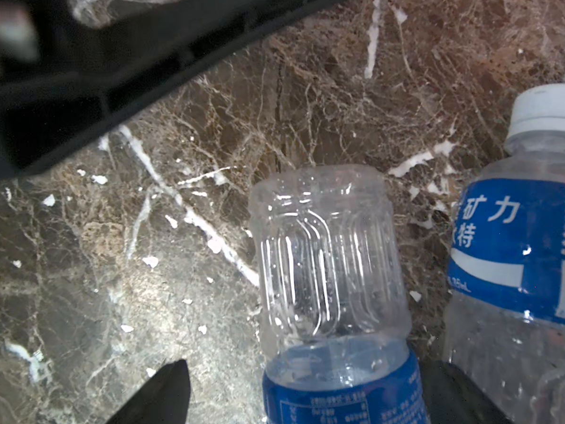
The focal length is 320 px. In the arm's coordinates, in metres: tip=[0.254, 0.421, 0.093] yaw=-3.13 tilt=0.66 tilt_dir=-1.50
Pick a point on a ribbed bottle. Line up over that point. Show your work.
Ribbed bottle: at (332, 279)
Where the gripper would land: (304, 361)
Gap right in the picture: about 0.010 m
Gap up in the picture: about 0.027 m
Picture right, in the arm's axes = (cos(yaw), sin(yaw)) = (cos(-3.13), sin(-3.13)) = (-1.000, -0.012)
Picture up, in the arm's axes = (-sin(yaw), cos(yaw)) = (0.012, -1.000)
Move = gap right * picture right + gap up * picture up = 0.010 * (-1.000, -0.012) + 0.027 * (0.012, -1.000) = (-0.010, -0.027) m
Goal = tip + move = (0.254, 0.421) + (-0.010, -0.027) = (0.244, 0.394) m
Length of the move = sqrt((-0.010)^2 + (-0.027)^2) = 0.029 m
Lined up before moving (within 0.02 m)? 0.029 >= 0.02, so no
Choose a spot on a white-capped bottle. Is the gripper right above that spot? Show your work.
White-capped bottle: at (545, 249)
Where the gripper would land: (304, 361)
Gap right in the picture: about 0.084 m
Gap up in the picture: about 0.036 m
Picture right, in the arm's axes = (cos(yaw), sin(yaw)) = (cos(-3.13), sin(-3.13)) = (-1.000, -0.012)
Picture up, in the arm's axes = (-sin(yaw), cos(yaw)) = (0.012, -1.000)
Move = gap right * picture right + gap up * picture up = 0.084 * (-1.000, -0.012) + 0.036 * (0.012, -1.000) = (-0.084, -0.037) m
Goal = tip + move = (0.254, 0.421) + (-0.084, -0.037) = (0.170, 0.384) m
Length of the move = sqrt((-0.084)^2 + (-0.037)^2) = 0.092 m
Lined up (within 0.02 m)? 0.092 >= 0.02, so no
